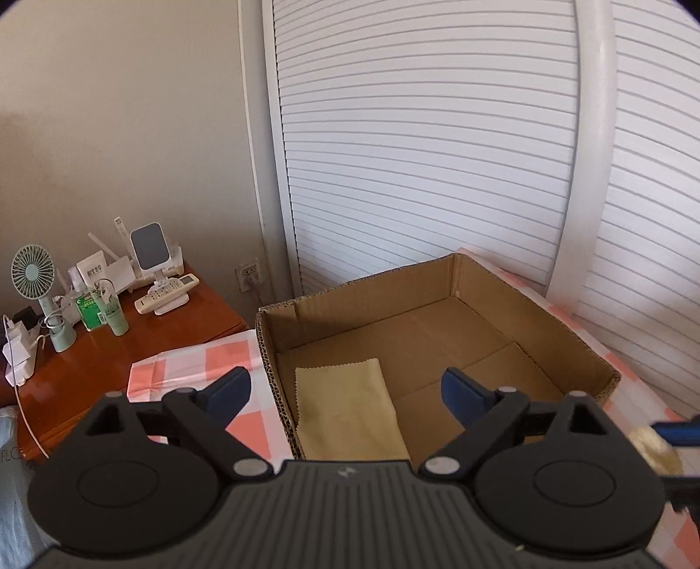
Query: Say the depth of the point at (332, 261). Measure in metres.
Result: Around 0.878 m.
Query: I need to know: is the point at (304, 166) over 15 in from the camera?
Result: Yes.
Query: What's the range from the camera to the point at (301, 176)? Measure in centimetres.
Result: Its depth is about 81.7 cm.
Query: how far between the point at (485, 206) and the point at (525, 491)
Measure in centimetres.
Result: About 51.5 cm, straight-line.
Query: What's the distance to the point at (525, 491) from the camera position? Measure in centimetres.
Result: Its depth is about 4.7 cm.
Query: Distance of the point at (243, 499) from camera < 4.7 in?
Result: Yes.
